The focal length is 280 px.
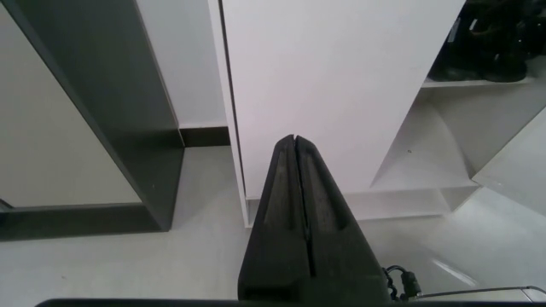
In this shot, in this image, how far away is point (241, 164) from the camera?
46.6cm

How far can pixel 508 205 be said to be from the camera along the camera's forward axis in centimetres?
68.5

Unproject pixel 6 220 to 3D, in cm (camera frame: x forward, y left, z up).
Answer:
(60.8, 59.0, -14.0)

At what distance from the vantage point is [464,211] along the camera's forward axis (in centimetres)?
67.4

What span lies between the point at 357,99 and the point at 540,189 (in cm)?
40.3

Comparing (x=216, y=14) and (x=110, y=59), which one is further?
(x=110, y=59)

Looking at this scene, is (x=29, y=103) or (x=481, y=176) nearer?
(x=29, y=103)

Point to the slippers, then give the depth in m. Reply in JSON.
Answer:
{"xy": [486, 43], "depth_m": 0.453}

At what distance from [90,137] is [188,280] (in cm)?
34.5

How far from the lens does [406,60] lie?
0.337 m

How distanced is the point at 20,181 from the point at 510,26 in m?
0.825

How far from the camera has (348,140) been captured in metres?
0.438

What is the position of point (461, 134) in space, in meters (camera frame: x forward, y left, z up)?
(0.589, -0.405, 0.049)

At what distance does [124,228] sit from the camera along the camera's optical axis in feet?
2.034

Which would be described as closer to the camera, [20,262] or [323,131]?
[323,131]

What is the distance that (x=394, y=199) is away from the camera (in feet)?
2.160

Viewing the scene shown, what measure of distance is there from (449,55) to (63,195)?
702 mm

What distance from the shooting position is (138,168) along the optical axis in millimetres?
495
